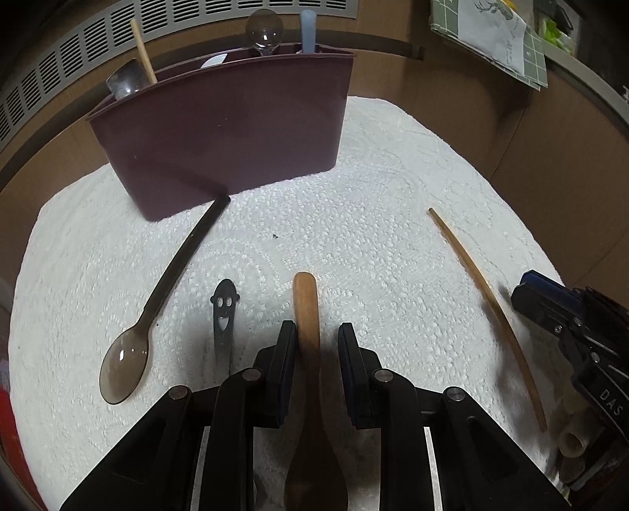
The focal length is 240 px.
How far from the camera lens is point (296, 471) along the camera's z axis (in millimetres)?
86

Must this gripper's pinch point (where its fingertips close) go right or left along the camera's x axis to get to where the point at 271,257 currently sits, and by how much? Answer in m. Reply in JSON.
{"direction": "left", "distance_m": 0.027}

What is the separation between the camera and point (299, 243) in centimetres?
15.7

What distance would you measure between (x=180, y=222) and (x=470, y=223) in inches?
9.44

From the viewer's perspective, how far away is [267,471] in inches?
3.35

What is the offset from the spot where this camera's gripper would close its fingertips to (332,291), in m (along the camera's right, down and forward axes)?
(0.010, -0.020, 0.009)

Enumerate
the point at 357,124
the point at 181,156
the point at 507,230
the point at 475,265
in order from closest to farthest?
1. the point at 181,156
2. the point at 475,265
3. the point at 507,230
4. the point at 357,124

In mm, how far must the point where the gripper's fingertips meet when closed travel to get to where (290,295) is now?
24

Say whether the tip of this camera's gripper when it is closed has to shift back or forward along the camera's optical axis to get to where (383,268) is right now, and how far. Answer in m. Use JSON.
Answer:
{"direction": "forward", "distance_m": 0.019}

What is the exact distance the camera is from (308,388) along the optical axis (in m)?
0.11

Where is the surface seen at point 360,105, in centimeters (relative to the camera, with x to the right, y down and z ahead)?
(6.5, -23.3, 29.1)

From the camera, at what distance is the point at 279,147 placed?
16.2 cm

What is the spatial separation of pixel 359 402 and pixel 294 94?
6.71 inches

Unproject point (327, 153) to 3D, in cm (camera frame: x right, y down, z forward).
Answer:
(1.0, -9.3, 18.6)

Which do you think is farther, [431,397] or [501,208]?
[501,208]

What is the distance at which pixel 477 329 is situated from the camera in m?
0.13

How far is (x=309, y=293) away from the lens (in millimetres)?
132

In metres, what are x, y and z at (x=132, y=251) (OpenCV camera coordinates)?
(-0.141, -0.011, 0.147)

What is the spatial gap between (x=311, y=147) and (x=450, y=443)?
19.6 centimetres

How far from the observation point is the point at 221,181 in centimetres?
16.4

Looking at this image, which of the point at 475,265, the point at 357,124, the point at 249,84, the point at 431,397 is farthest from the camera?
the point at 357,124

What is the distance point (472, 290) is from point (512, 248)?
81mm

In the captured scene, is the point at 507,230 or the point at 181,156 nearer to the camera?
the point at 181,156

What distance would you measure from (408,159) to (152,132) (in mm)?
227

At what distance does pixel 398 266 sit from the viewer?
15.1 centimetres

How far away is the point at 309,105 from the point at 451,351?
18.4cm

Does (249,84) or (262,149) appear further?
(262,149)
